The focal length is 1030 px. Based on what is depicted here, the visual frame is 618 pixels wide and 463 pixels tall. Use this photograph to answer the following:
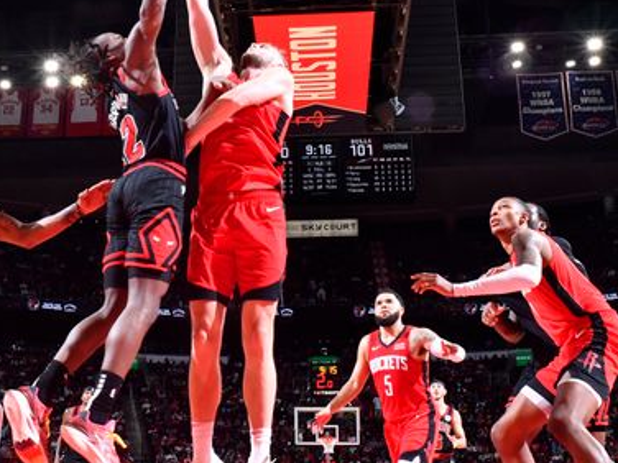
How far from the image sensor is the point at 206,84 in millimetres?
4905

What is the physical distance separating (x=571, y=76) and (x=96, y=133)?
39.4ft

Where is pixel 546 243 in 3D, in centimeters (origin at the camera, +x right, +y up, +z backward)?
(127, -6, -572)

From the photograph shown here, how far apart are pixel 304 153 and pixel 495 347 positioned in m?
11.8

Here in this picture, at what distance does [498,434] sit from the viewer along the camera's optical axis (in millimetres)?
6045

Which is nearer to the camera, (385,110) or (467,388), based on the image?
(385,110)

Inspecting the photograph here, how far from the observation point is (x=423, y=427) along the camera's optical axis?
28.9 ft

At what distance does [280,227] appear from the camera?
469 centimetres

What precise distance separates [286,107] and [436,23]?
1614 centimetres

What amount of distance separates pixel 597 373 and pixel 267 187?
206 cm

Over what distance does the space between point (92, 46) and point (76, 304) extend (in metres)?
26.4

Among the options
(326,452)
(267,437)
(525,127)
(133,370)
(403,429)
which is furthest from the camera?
(133,370)

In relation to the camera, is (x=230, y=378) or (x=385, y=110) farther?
(x=230, y=378)

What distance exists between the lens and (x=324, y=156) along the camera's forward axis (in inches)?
944

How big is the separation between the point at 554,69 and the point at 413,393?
20.2 meters

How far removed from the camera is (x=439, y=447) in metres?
11.5

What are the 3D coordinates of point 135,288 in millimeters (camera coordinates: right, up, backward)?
(-744, -244, -4388)

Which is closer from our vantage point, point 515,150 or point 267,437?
point 267,437

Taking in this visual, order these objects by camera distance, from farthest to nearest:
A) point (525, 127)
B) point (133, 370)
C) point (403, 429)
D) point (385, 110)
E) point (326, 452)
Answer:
point (133, 370)
point (525, 127)
point (385, 110)
point (326, 452)
point (403, 429)

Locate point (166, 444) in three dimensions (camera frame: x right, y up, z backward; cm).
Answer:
(-384, -571, -2781)

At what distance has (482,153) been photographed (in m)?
29.9

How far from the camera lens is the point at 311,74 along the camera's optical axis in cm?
1697

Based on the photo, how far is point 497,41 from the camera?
2725cm
